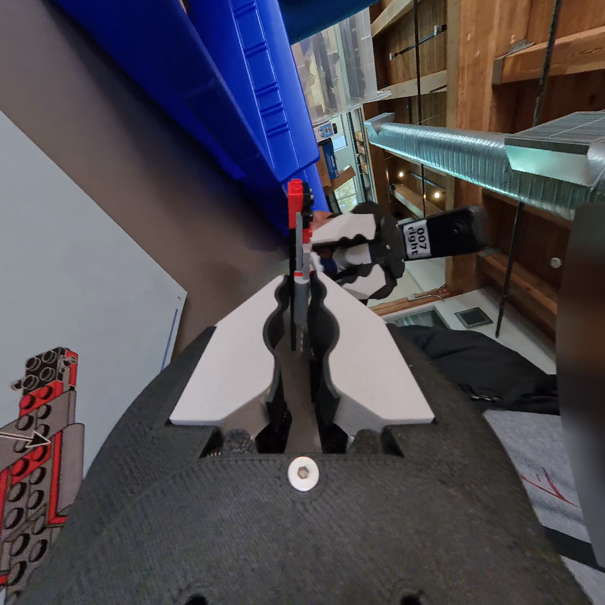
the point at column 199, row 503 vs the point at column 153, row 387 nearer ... The point at column 199, row 503
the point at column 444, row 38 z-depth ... 358 cm
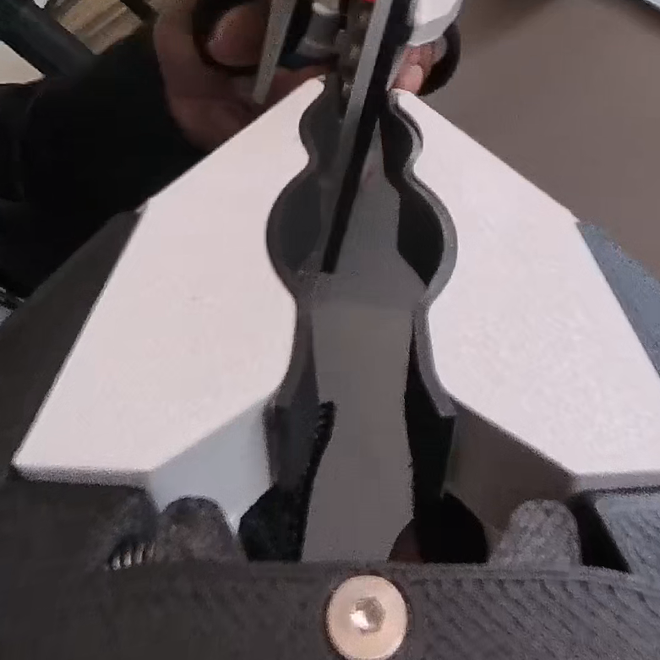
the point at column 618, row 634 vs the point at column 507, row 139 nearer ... The point at column 618, row 634
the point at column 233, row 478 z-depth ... 8 cm
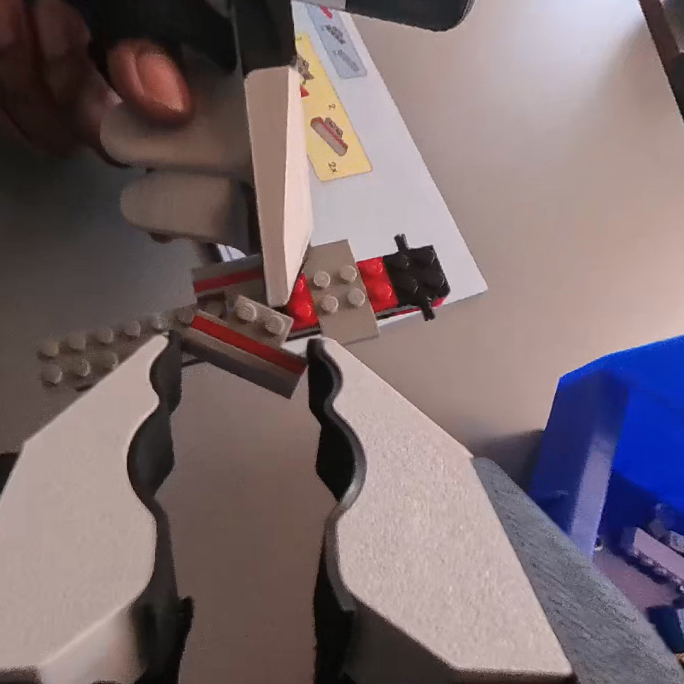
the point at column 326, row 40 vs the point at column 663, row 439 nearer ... The point at column 663, row 439
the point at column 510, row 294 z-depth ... 31 cm
